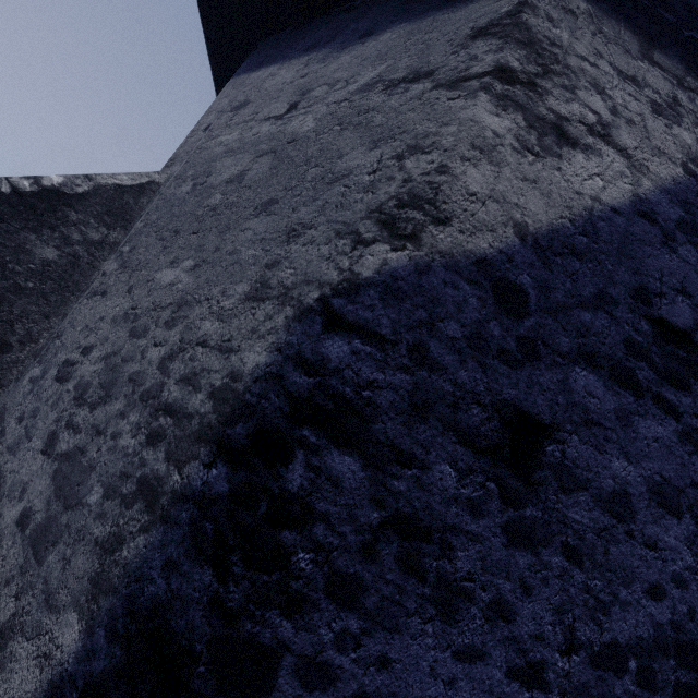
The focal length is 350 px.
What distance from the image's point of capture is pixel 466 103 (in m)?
1.93

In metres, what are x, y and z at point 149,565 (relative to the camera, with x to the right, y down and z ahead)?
(-0.84, 0.91, 1.47)

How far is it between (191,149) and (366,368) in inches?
133

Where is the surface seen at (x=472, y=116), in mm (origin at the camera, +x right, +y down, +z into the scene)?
(663, -1247, 1869)

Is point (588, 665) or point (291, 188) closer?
point (588, 665)

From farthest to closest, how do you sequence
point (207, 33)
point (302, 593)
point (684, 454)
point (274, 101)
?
point (207, 33)
point (274, 101)
point (684, 454)
point (302, 593)

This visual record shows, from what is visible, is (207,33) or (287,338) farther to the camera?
(207,33)

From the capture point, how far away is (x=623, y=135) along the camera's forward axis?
6.77 feet

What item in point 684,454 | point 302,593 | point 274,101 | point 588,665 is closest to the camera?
point 302,593

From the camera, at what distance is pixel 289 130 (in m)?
2.76

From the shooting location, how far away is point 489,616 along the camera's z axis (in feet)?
4.63

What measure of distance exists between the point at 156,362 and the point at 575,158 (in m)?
2.70

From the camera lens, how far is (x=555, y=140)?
1954 millimetres

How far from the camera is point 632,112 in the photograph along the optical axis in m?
2.12

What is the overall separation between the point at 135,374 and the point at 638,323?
2877 mm

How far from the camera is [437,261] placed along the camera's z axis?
167 centimetres

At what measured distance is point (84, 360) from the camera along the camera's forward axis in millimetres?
2539

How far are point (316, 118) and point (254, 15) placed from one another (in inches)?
96.9

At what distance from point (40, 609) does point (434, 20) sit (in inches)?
167

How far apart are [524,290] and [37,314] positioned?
3.79 metres

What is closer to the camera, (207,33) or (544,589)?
(544,589)

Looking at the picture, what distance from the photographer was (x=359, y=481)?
1.41 meters

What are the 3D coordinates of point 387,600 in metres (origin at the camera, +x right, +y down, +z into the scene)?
(0.15, 0.97, 1.35)
